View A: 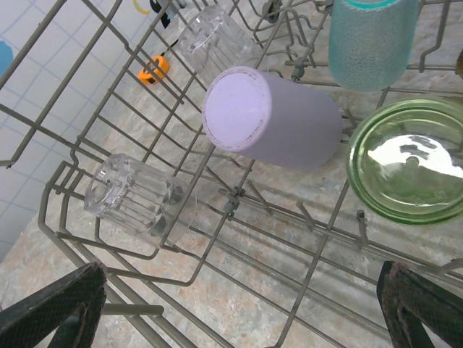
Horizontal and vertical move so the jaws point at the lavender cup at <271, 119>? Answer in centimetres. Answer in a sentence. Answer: Aiming the tool tip at the lavender cup at <271, 119> without moving forward requires 2.1 centimeters to the right and 2.3 centimeters up.
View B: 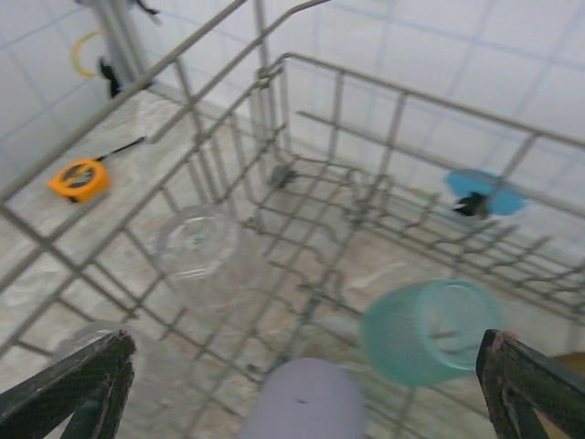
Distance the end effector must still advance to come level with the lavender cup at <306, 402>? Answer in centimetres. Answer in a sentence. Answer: Projected onto the approach axis, the distance from the fingertips to the lavender cup at <306, 402> comes to 7.1 centimeters.
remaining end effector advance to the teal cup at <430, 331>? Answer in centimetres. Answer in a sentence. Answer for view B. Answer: For the fingertips to be even with the teal cup at <430, 331>, the arm must advance 9.3 centimeters.
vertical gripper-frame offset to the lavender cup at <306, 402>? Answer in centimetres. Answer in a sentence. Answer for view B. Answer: In gripper coordinates, the vertical delta from the gripper's pointing axis to the lavender cup at <306, 402> is 11.5 centimeters down.
